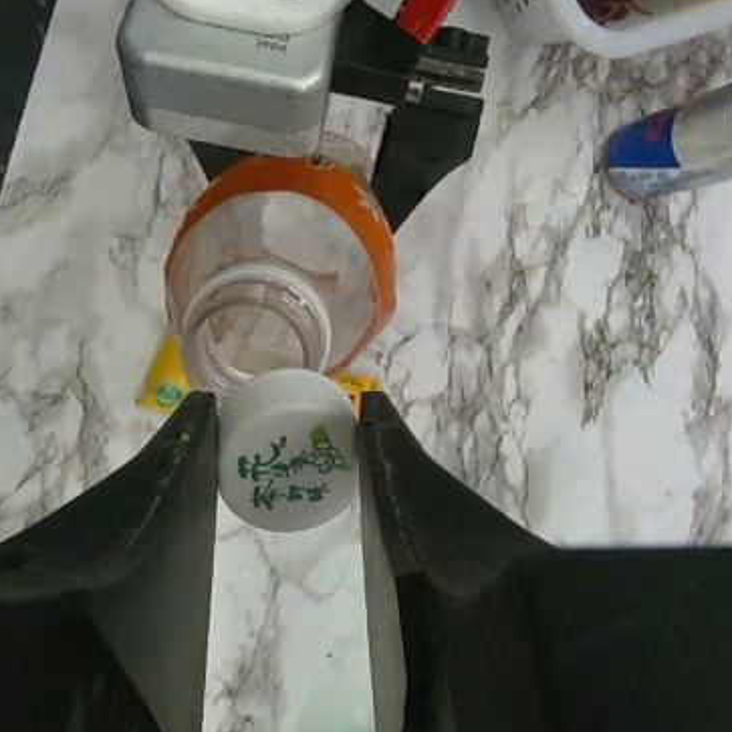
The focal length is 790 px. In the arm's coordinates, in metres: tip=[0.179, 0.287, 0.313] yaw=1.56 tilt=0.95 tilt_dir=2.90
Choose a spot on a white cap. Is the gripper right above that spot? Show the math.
White cap: pixel (289, 464)
Spot straight below the gripper: (291, 411)
Gap right in the picture ≈ -0.002 m
Gap up in the picture ≈ -0.009 m
Picture right, in the arm's axes = (cos(yaw), sin(yaw)) = (cos(1.56), sin(1.56)) = (0.011, 1.000)
Picture up, in the arm's axes = (-sin(yaw), cos(yaw)) = (-1.000, 0.011)
Move = gap right × picture right + gap up × picture up = -0.002 × (0.011, 1.000) + (-0.009) × (-1.000, 0.011) = (0.009, -0.002) m
New position = tip + move = (0.179, 0.287) + (0.009, -0.002) = (0.188, 0.285) m
Length of the move = √(0.009² + (-0.002)²) = 0.009 m
Lined up (within 0.02 m)? 0.009 < 0.02, so yes
